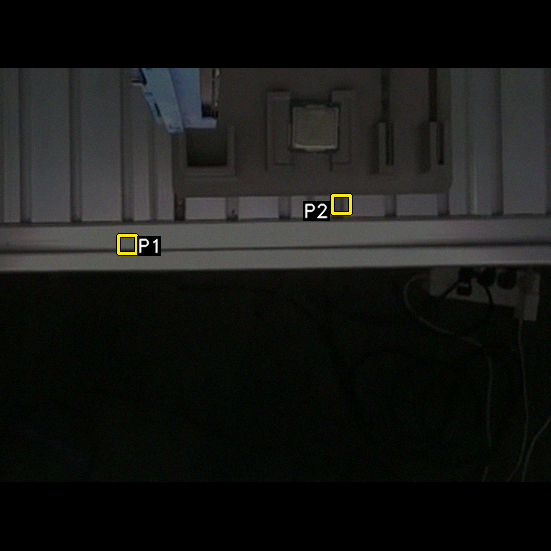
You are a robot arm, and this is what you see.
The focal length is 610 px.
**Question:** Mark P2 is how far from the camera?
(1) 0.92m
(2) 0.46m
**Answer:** 2

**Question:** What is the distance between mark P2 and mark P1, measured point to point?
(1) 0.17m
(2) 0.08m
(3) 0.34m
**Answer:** 1

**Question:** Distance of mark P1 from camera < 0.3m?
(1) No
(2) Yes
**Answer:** 1

